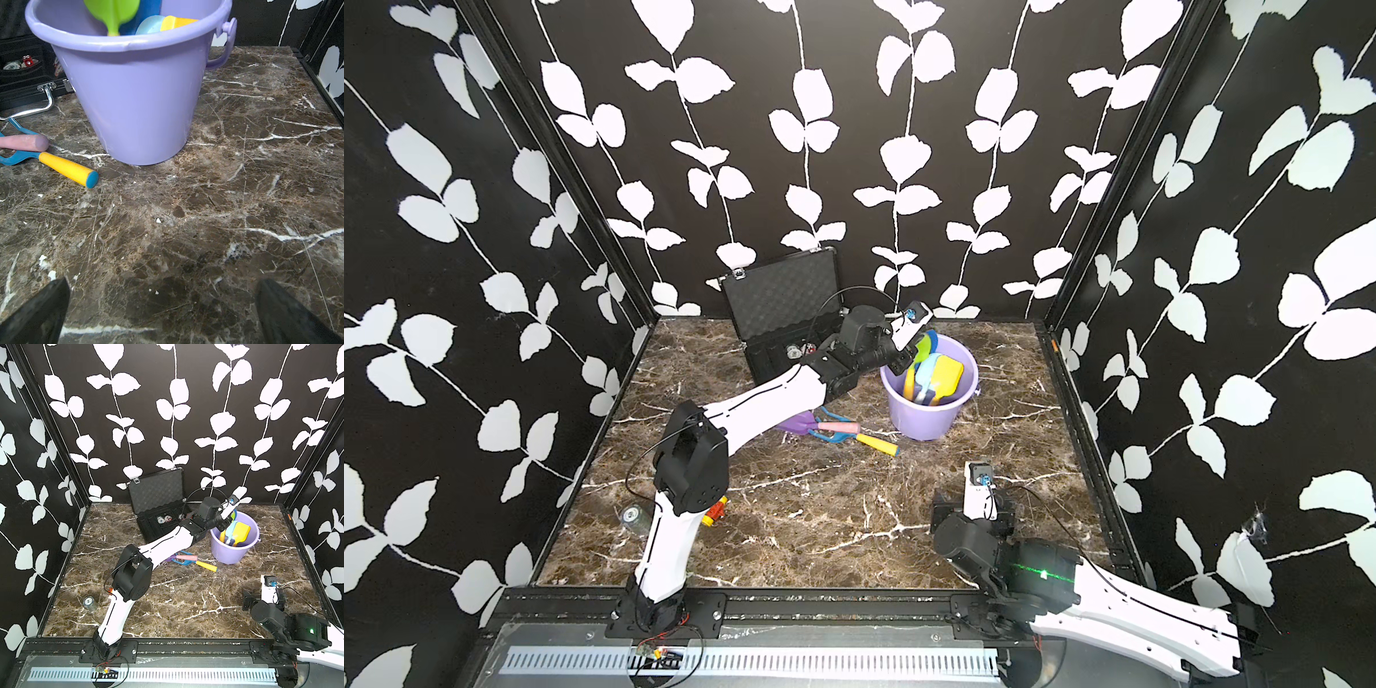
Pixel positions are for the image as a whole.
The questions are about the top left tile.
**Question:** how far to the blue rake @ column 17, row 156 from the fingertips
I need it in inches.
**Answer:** Around 13.0 in.

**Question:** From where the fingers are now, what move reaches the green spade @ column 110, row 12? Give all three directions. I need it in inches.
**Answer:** Left: 2.6 in / up: 6.0 in / forward: 9.6 in.

